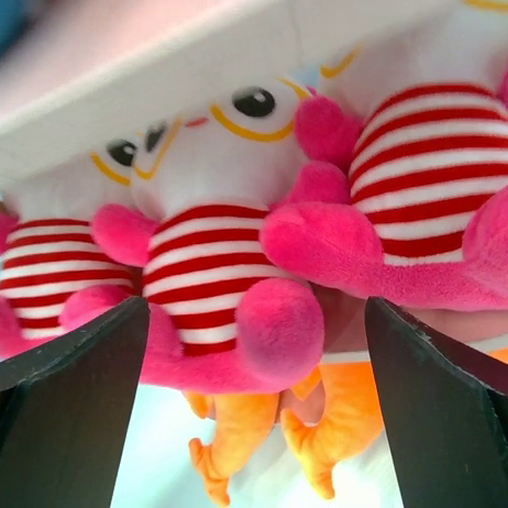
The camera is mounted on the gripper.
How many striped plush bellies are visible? Three striped plush bellies are visible.
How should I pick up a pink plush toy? Squeeze its soft body gently and lift
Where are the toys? Lined up on shelves
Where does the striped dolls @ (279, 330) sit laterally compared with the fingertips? 9 millimetres right
